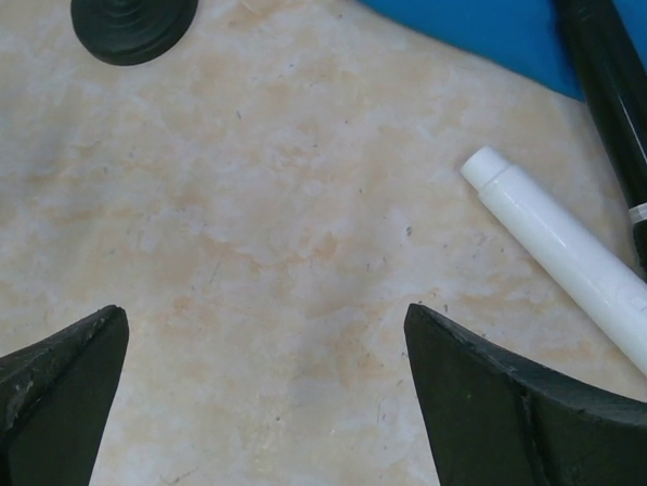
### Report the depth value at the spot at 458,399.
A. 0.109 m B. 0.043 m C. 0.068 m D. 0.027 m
A

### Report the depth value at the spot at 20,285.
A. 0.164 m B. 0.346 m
B

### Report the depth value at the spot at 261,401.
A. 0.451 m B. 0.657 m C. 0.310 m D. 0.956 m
C

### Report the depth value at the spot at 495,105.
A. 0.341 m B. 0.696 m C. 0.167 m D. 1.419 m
A

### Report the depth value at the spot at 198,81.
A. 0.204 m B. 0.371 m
B

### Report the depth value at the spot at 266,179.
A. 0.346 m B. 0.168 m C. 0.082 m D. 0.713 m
A

